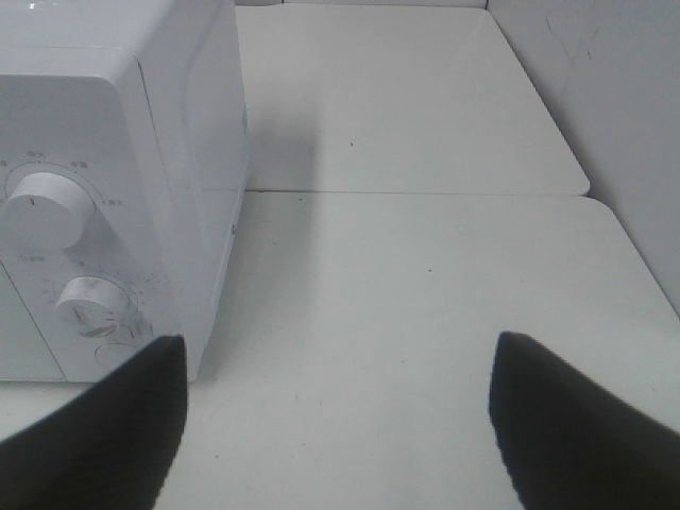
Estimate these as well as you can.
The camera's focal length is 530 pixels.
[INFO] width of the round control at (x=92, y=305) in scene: 3.9 centimeters
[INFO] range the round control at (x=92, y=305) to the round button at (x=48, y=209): 7.1 centimeters
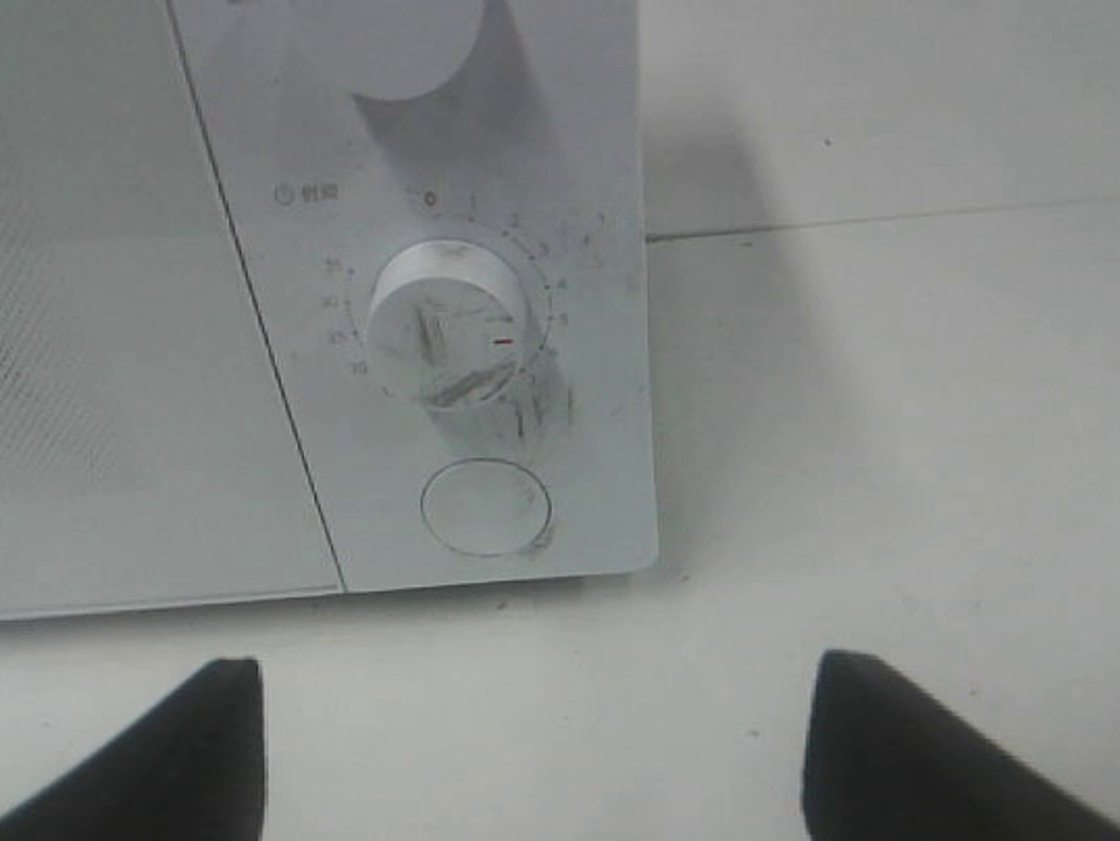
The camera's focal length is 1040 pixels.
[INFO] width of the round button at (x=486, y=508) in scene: 3.6 centimeters
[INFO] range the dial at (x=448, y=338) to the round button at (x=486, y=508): 6.8 centimeters
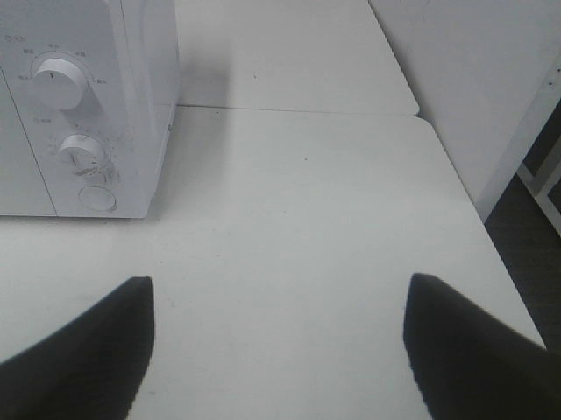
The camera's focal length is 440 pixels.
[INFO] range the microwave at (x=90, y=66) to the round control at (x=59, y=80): 2.7 centimeters
